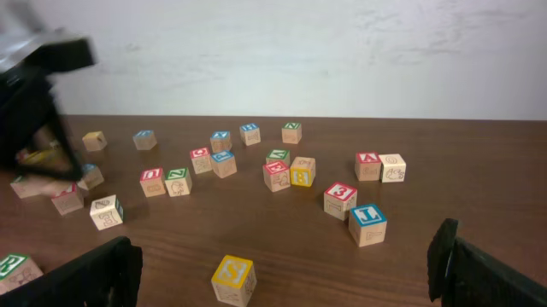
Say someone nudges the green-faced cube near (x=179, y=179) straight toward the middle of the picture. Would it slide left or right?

Right

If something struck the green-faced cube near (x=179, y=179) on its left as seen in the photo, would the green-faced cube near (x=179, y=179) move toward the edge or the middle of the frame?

The middle

